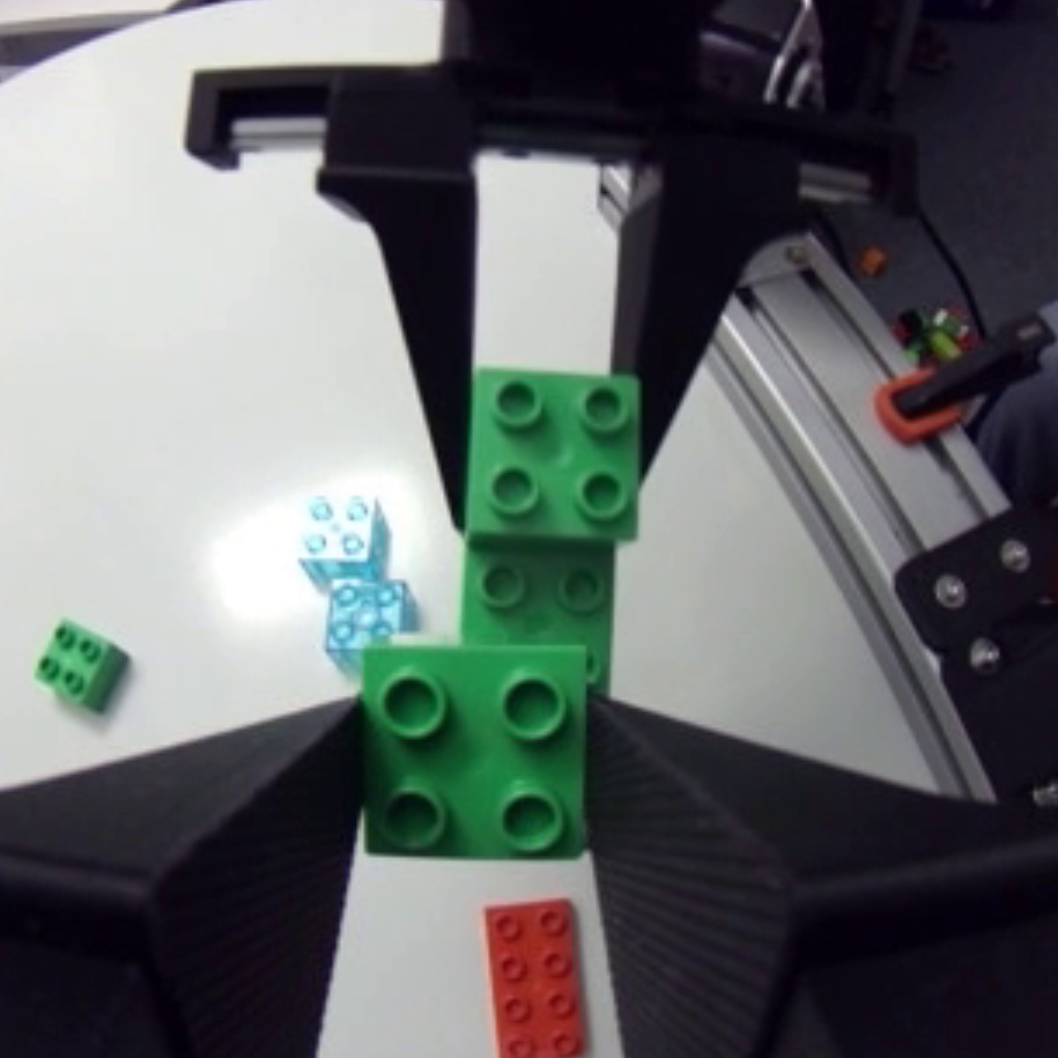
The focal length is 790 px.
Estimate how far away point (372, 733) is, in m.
0.104
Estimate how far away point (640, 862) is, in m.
0.070
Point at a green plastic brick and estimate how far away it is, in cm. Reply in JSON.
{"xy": [476, 709], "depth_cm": 10.3}
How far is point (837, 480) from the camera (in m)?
0.298
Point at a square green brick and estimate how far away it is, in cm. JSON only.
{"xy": [539, 587], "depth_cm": 15.3}
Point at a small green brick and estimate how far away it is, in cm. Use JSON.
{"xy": [81, 664], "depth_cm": 31.1}
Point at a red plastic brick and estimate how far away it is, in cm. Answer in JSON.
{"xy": [529, 927], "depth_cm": 25.6}
